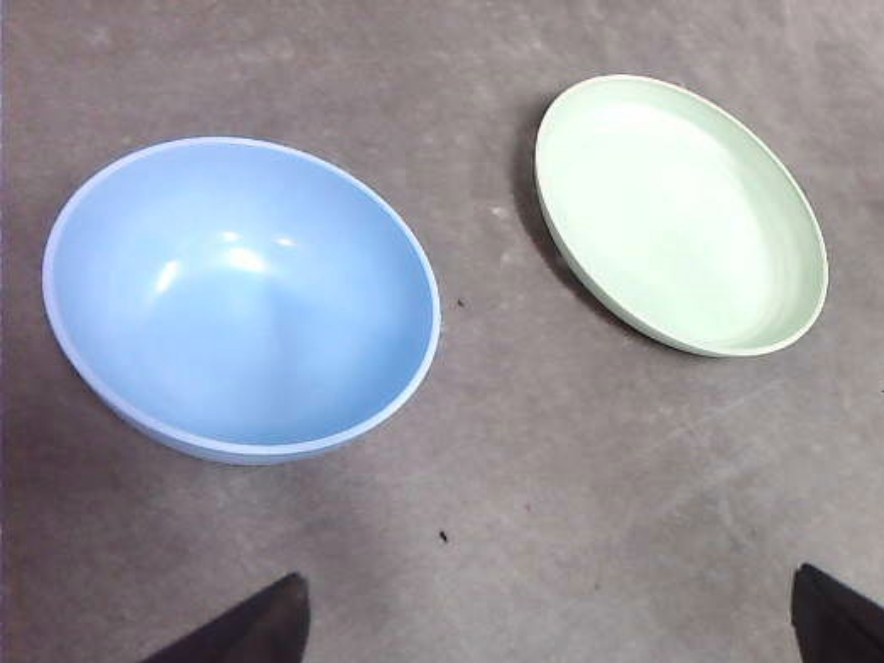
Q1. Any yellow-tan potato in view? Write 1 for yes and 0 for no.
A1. 0

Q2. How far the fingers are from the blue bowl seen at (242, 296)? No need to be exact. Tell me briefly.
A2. roughly 256 mm

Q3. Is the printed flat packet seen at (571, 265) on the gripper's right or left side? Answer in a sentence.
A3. I don't see any printed flat packet in this image.

